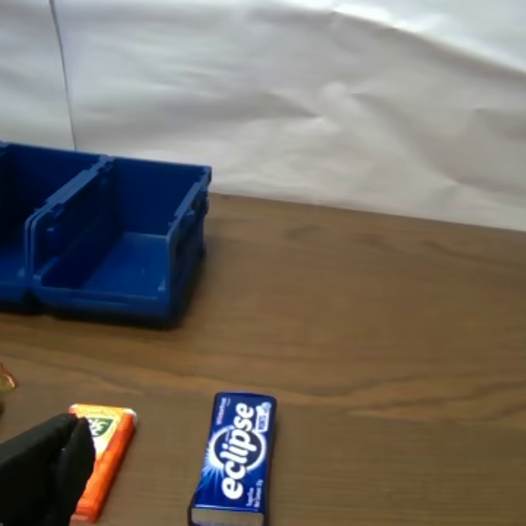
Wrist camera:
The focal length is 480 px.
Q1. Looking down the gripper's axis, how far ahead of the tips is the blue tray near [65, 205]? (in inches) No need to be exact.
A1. 10 inches

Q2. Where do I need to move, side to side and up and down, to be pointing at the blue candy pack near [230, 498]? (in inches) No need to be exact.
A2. 2 inches to the left, 5 inches down

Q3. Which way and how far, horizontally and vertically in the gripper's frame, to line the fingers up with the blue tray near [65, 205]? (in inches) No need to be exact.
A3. 8 inches to the left, 2 inches down

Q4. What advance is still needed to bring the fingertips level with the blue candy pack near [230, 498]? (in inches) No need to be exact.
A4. 3 inches

